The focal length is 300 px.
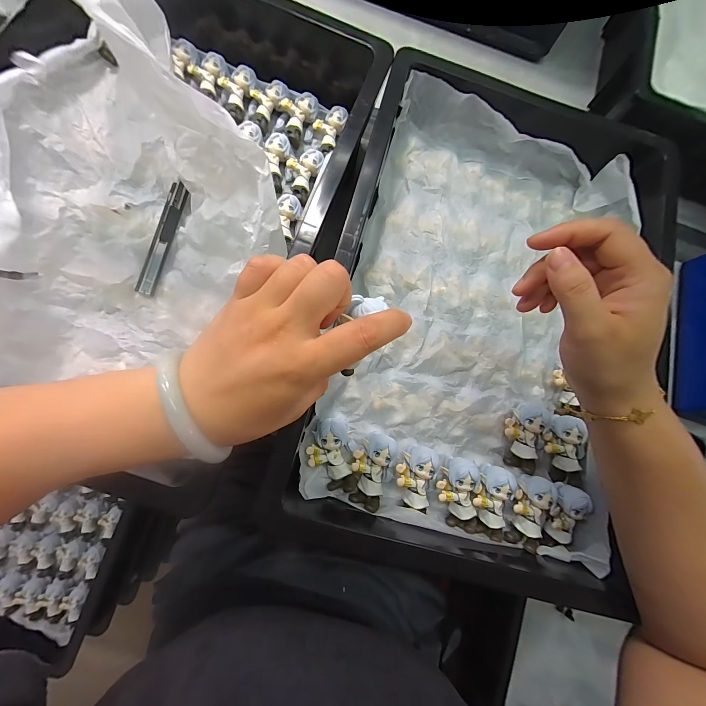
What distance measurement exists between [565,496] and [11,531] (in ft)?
2.694

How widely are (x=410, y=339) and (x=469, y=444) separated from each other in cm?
12.1

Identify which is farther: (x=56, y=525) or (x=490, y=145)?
(x=56, y=525)

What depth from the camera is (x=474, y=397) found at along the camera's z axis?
299 mm

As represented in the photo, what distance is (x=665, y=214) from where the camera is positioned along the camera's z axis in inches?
11.67

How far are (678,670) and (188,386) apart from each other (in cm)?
34.7

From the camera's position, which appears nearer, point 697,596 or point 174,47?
point 697,596

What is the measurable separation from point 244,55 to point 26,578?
0.832 metres

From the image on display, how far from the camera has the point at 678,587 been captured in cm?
19.9

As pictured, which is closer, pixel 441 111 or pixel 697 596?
pixel 697 596

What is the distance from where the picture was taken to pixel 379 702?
0.193 metres

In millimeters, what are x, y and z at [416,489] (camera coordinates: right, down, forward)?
(54, 117, 259)

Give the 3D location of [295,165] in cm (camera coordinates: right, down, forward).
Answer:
(-6.2, -20.2, 32.4)

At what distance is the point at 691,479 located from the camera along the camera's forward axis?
0.184 metres

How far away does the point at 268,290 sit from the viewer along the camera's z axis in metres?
0.148

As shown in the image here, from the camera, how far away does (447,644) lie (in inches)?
15.27

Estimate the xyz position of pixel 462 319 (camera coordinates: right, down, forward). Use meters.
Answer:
(0.116, -0.035, 0.319)

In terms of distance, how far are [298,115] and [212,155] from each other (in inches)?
5.35

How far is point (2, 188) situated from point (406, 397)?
335 millimetres

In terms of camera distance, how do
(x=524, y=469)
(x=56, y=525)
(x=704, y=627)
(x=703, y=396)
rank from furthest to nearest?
(x=56, y=525) > (x=703, y=396) > (x=524, y=469) > (x=704, y=627)

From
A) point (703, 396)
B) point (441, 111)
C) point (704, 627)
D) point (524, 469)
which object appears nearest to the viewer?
point (704, 627)

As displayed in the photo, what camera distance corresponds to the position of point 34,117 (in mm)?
250

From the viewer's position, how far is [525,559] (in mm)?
264
